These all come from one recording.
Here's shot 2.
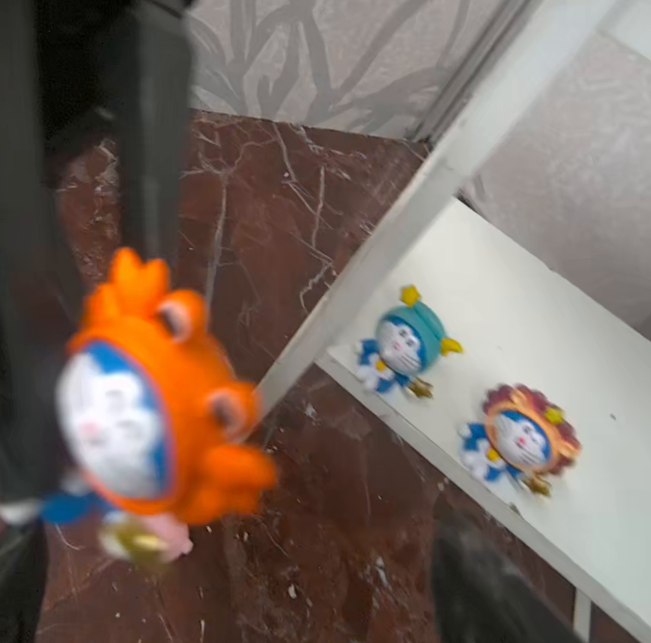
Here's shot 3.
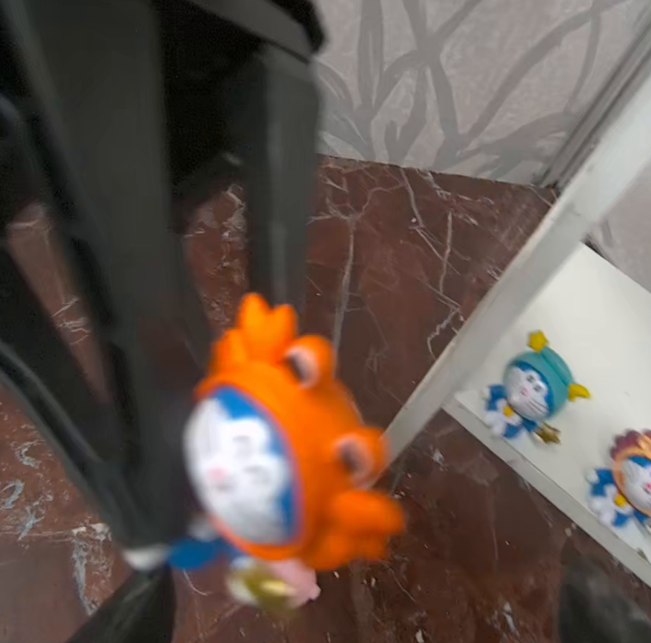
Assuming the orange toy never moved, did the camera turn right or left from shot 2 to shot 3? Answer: left
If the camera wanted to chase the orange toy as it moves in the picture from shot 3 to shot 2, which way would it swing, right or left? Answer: left
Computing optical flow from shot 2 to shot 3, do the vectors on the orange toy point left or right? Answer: right
